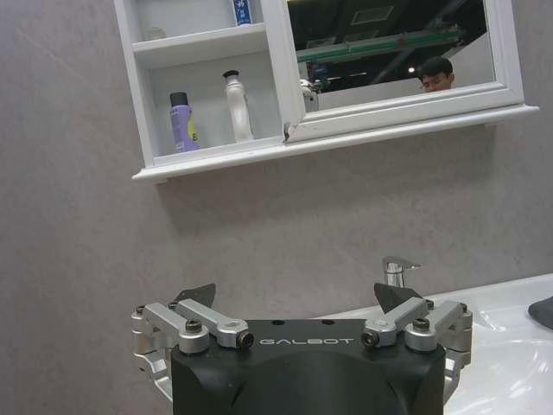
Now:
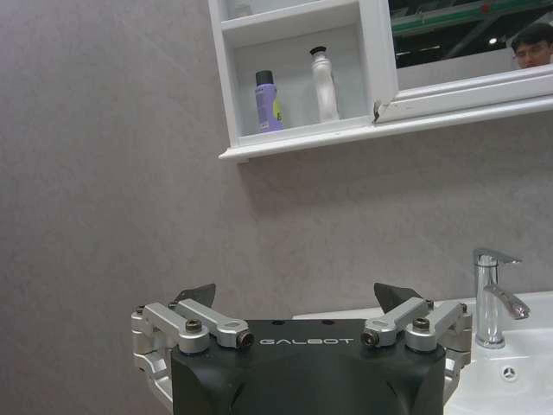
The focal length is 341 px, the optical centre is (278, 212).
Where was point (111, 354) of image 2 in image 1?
[16, 398]
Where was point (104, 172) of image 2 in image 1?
[8, 196]
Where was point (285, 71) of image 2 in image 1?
[200, 93]
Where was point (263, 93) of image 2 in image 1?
[178, 114]
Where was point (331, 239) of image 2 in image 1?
[253, 255]
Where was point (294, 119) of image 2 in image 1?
[211, 140]
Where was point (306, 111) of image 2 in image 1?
[222, 131]
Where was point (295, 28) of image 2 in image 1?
[208, 53]
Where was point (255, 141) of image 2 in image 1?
[170, 161]
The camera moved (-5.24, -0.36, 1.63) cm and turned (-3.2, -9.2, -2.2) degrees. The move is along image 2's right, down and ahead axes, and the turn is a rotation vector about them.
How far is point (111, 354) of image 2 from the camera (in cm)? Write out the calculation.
Match in image 1: (16, 398)
Lens distortion: small
Without the rotation = (16, 398) rotated by (3.2, 9.2, 2.2) degrees = (94, 349)
Parallax in x = 94 - 111 = -17 px
Pixels from centre = 94 - 278 = -184 px
Depth = (focal length * move right - pixels from centre * move ahead) / parallax = (341 * (-5.24) - (-184) * 1.63) / (-17) = (-1786.84 - (-299.92)) / (-17) = -1486.92 / (-17) = 87.5 cm
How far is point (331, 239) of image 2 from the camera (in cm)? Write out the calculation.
Match in image 1: (253, 255)
Lens distortion: small
Without the rotation = (253, 255) rotated by (3.2, 9.2, 2.2) degrees = (307, 236)
Parallax in x = 307 - 331 = -24 px
Pixels from centre = 307 - 278 = 29 px
Depth = (focal length * move right - pixels from centre * move ahead) / parallax = (341 * (-5.24) - 29 * 1.63) / (-24) = (-1786.84 - 47.27) / (-24) = -1834.11 / (-24) = 76.4 cm
